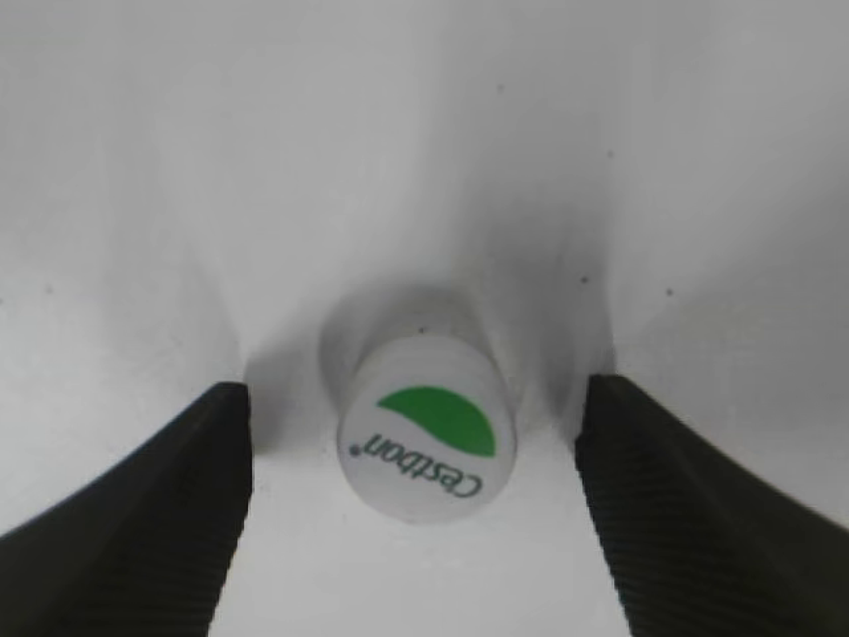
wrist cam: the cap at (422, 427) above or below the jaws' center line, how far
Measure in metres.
0.016 metres up relative to the gripper axis.
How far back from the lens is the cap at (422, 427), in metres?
It's roughly 0.095 metres from the lens.
